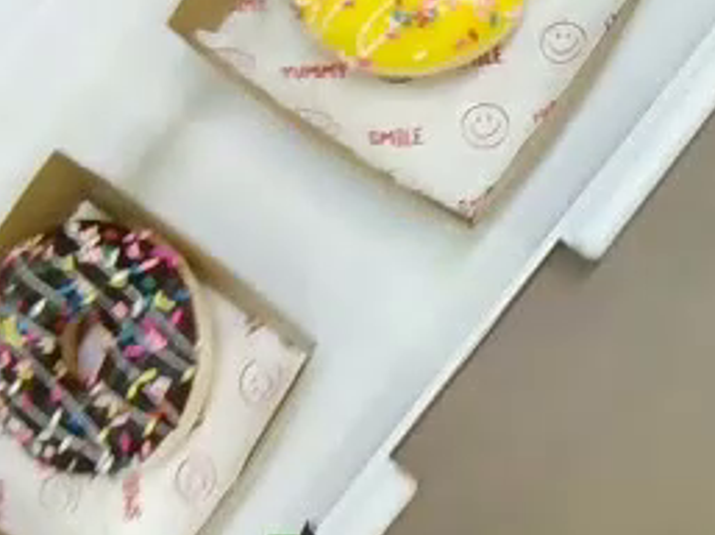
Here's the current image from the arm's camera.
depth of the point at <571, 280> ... 36.4 cm
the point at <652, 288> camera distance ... 35.8 cm
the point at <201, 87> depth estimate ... 39.3 cm
